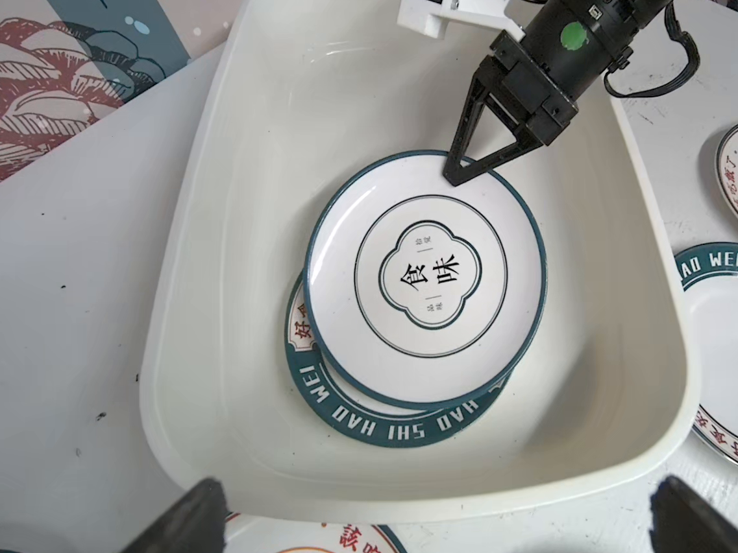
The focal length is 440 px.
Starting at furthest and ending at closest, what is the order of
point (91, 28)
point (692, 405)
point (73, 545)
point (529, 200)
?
point (91, 28) > point (529, 200) > point (73, 545) > point (692, 405)

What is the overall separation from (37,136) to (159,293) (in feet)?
1.012

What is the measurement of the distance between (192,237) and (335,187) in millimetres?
148

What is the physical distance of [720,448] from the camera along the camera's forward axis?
10.85 inches

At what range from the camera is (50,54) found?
45.1 centimetres

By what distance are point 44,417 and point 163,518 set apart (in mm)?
340

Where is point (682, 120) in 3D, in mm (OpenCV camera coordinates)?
(341, -159, 420)

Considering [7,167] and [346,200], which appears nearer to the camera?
[346,200]

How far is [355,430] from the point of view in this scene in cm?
31.3

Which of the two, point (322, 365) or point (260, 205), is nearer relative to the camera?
point (322, 365)

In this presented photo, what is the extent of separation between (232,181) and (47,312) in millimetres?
179

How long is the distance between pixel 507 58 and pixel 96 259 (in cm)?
37.4

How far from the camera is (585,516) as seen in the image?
0.286m

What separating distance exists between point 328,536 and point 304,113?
358 mm

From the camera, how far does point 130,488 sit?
1.098 ft

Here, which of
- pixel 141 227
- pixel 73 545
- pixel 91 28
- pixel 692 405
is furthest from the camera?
pixel 91 28

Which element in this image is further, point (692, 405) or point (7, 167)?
point (7, 167)

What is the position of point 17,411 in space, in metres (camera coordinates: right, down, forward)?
(-0.248, 0.090, 0.369)

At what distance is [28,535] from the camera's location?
1.088 ft

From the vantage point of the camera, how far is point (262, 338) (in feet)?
1.195

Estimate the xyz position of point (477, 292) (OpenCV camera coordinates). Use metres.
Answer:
(0.085, 0.010, 0.331)

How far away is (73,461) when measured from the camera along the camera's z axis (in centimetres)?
34.8

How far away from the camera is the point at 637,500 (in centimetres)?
28.4
